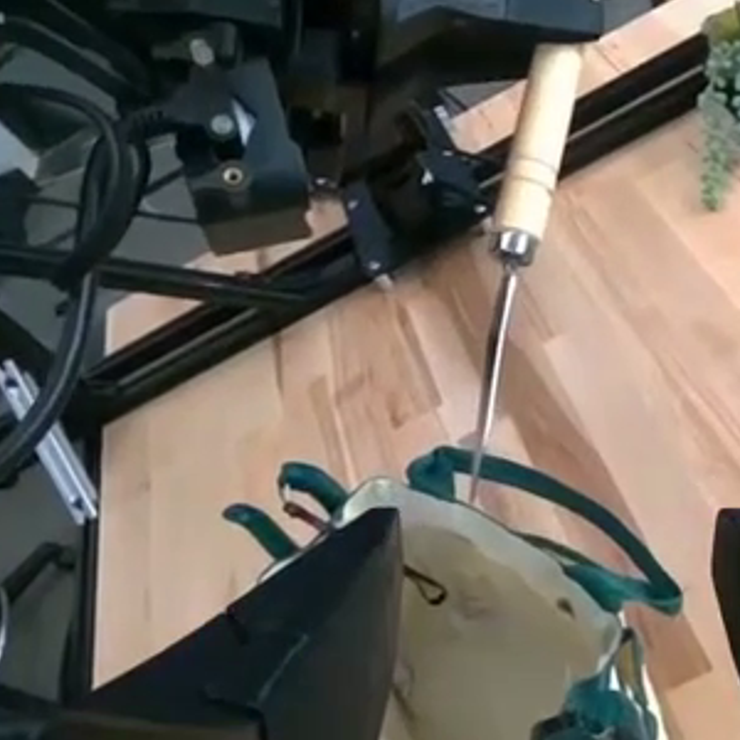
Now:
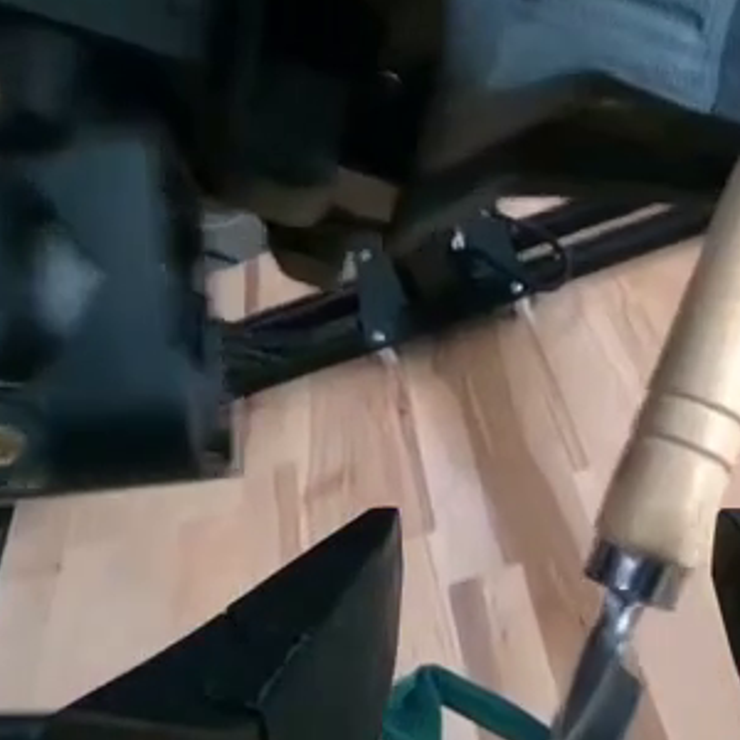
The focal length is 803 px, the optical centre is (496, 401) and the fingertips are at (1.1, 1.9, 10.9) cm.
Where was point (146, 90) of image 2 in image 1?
[260, 46]
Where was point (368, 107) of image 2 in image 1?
[349, 49]
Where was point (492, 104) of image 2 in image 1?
[400, 30]
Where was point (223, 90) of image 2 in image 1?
[290, 43]
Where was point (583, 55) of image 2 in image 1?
[438, 1]
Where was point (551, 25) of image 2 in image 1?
out of view
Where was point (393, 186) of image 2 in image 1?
[364, 88]
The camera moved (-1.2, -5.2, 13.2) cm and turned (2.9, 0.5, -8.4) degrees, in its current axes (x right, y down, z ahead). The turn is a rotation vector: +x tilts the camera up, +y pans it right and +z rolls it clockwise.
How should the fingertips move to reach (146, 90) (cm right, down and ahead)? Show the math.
In image 1: (260, 46)
Lens distortion: small
Corrected for the turn = (260, 46) rotated by (-2.9, -0.5, 8.4) degrees = (308, 62)
Parallax in x = 308 - 146 = 162 px
Pixels from centre = 308 - 496 = -188 px
Depth = (focal length * move right - pixels from centre * move ahead) / parallax = (803 * (-1.2) - (-188) * 13.2) / 162 = (-963.6 - (-2481.6)) / 162 = 1518 / 162 = 9.4 cm
Right of the camera = (x - centre x) * depth / focal length = (146 - 496) * 9.4 / 803 = -4.1 cm
Down from the camera = (y - centre y) * depth / focal length = (90 - 401) * 9.4 / 803 = -3.6 cm
From the fingertips = (right, down, depth) - fingertips = (-4.1, -3.6, 9.4) - (1.1, 1.9, 10.9) = (-5.2, -5.5, -1.5) cm
Would the fingertips close on that exact spot? no
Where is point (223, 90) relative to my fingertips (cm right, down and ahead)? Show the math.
In image 1: (290, 43)
Lens distortion: small
Corrected for the turn = (290, 43) rotated by (-2.9, -0.5, 8.4) degrees = (338, 64)
Parallax in x = 338 - 223 = 115 px
Pixels from centre = 338 - 496 = -158 px
Depth = (focal length * move right - pixels from centre * move ahead) / parallax = (803 * (-1.2) - (-158) * 13.2) / 115 = (-963.6 - (-2085.6)) / 115 = 1122 / 115 = 9.8 cm
Right of the camera = (x - centre x) * depth / focal length = (223 - 496) * 9.8 / 803 = -3.3 cm
Down from the camera = (y - centre y) * depth / focal length = (90 - 401) * 9.8 / 803 = -3.8 cm
From the fingertips = (right, down, depth) - fingertips = (-3.3, -3.8, 9.8) - (1.1, 1.9, 10.9) = (-4.4, -5.7, -1.1) cm
Would the fingertips close on that exact spot? no
